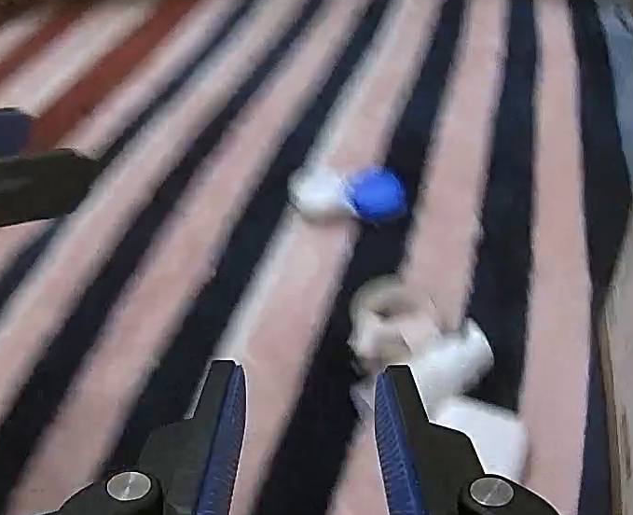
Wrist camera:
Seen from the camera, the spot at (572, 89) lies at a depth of 15.3 inches.
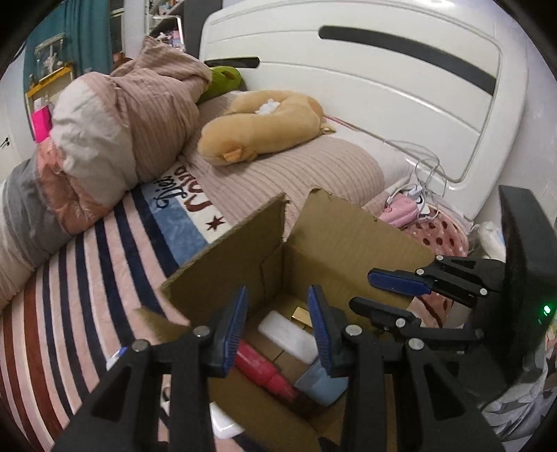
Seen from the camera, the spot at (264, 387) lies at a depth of 7.8 inches.
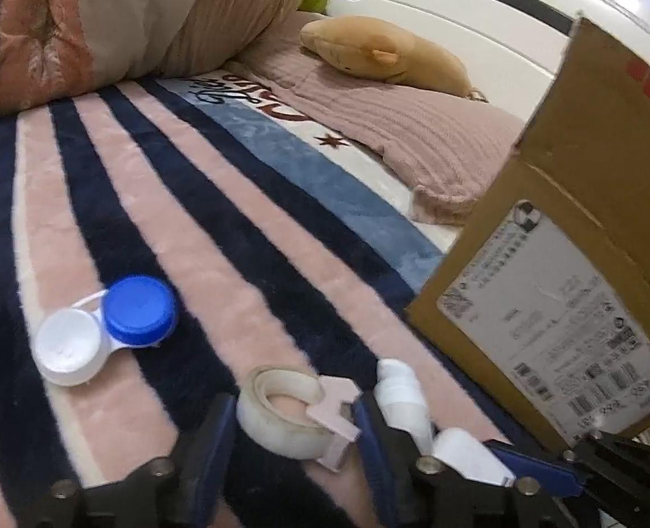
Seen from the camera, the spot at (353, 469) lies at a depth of 4.4 inches.
